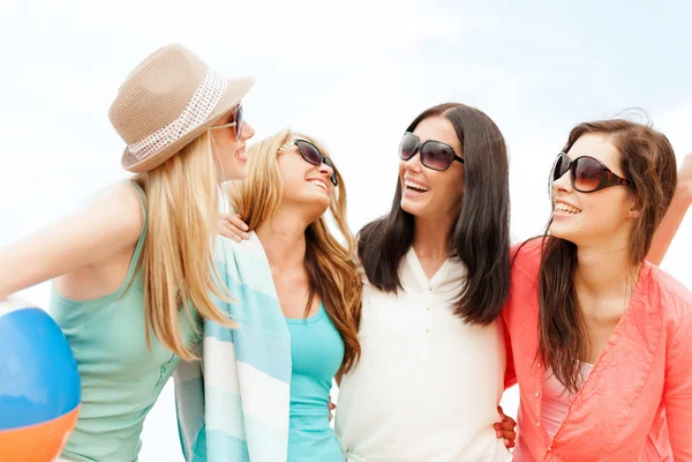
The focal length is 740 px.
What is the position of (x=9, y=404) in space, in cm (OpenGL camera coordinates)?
(-130, -67, -286)

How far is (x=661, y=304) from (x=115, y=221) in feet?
9.83

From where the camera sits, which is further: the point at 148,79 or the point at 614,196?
the point at 614,196

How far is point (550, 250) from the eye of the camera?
4.42 meters

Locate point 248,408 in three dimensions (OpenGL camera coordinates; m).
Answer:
(-0.53, -0.95, -3.98)

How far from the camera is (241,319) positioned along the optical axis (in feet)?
13.2

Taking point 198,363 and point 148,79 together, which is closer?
point 148,79

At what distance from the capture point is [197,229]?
10.6 feet

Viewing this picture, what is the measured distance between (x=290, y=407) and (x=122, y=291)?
1.31m

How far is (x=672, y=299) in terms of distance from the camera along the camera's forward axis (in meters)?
4.17

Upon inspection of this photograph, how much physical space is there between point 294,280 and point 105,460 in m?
1.50

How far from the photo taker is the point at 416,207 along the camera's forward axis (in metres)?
4.61

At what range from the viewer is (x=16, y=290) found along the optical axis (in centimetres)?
285

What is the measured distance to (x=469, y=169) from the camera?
15.0 feet

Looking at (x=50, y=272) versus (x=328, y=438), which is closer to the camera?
(x=50, y=272)

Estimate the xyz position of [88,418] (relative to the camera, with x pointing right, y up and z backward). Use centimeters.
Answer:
(-120, -87, -342)

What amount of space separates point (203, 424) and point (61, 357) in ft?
4.37

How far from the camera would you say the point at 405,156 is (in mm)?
4742

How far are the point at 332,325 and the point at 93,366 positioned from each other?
1.44 m

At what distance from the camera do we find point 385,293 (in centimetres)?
451

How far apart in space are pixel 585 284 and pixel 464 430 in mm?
1132
